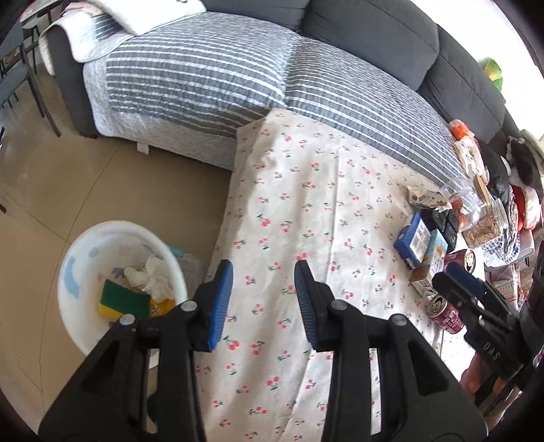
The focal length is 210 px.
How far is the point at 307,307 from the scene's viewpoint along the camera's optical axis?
0.09 meters

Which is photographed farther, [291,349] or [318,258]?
[318,258]

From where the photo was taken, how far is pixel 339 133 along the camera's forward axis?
362 mm

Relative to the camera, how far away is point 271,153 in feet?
1.00

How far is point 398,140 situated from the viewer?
1.238ft

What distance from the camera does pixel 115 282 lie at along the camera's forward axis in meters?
0.30

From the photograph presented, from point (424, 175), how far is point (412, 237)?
0.24 m

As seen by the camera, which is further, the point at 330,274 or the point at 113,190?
the point at 113,190

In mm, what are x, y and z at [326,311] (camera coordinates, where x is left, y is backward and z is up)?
(-26, -76, -40)

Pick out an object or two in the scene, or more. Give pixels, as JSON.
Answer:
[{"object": "white basin", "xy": [73, 258]}, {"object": "beige tiled floor", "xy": [51, 190]}]

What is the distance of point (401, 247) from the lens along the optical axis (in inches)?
10.79

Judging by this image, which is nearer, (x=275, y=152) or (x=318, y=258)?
(x=318, y=258)

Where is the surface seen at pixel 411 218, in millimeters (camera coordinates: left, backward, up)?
(-262, -302, -8)

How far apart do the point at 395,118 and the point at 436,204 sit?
221 mm

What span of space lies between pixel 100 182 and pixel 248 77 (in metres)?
0.56

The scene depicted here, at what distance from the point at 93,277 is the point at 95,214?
0.37m

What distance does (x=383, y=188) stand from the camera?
33.5 centimetres

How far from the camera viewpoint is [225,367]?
0.563 feet
